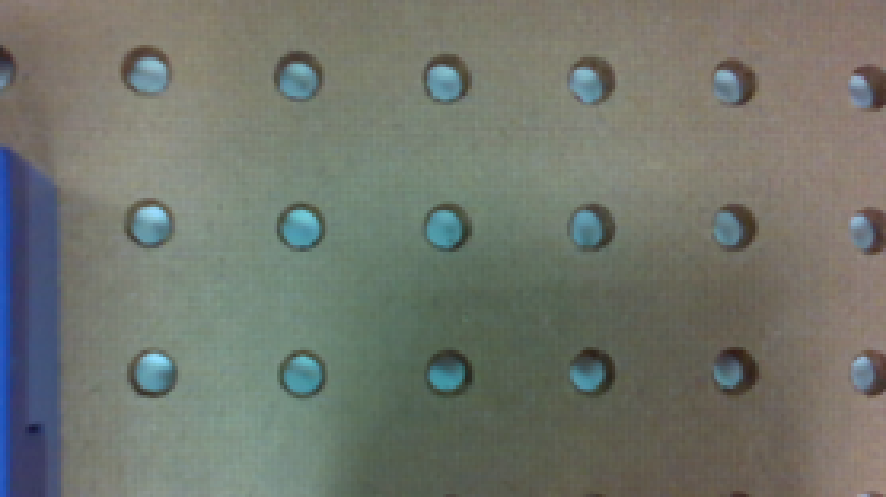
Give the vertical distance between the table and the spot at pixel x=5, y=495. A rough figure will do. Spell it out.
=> Three centimetres
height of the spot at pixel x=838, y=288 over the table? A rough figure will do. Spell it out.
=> Zero centimetres
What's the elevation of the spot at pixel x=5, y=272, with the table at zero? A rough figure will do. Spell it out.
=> Three centimetres
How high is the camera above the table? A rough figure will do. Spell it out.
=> Seventeen centimetres
